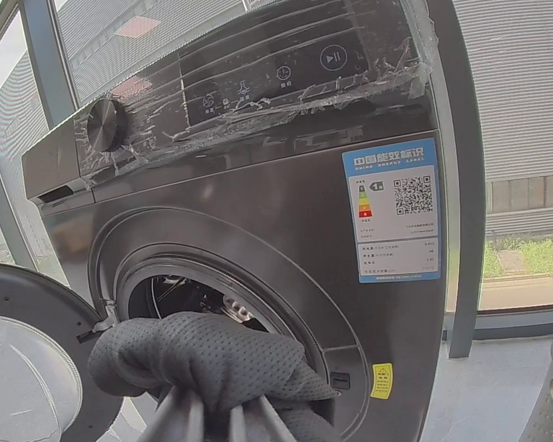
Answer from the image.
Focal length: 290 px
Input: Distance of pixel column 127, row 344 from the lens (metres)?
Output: ~0.081 metres.
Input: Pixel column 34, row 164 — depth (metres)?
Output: ~0.362 metres.
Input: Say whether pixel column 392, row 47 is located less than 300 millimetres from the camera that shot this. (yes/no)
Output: Yes.
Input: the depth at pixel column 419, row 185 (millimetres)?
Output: ~207 millimetres.
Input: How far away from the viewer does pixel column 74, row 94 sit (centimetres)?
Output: ~113.2 centimetres.
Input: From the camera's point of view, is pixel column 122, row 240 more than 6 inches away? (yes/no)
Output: Yes.
